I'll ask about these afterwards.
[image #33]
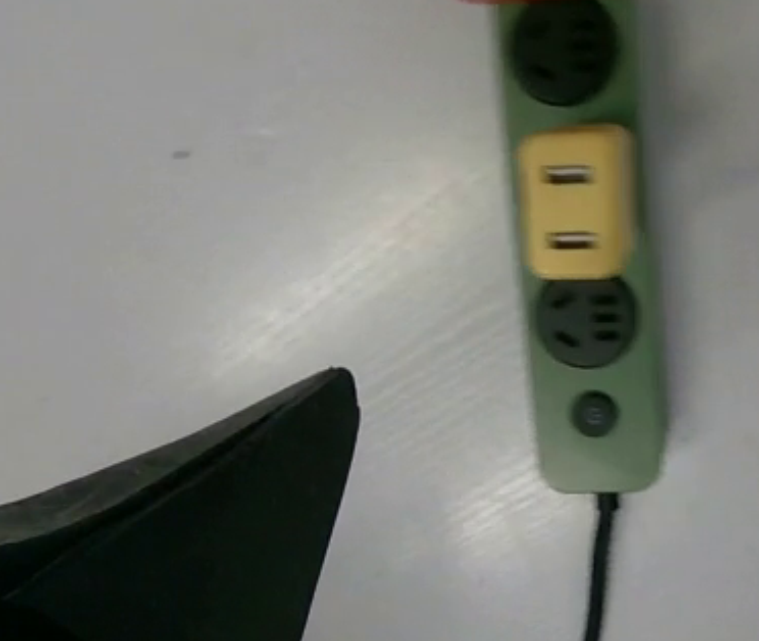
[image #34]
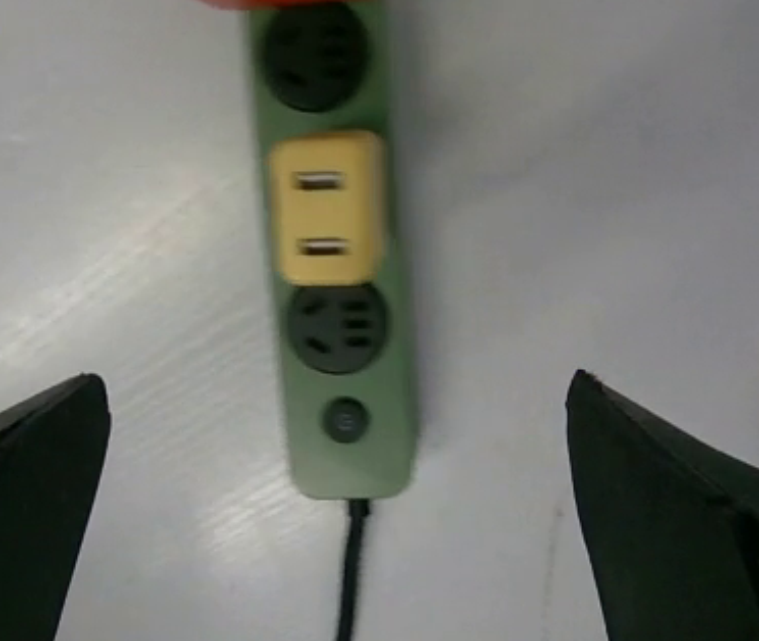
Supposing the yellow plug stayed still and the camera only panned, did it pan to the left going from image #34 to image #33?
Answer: yes
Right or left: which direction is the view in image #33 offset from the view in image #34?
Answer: left
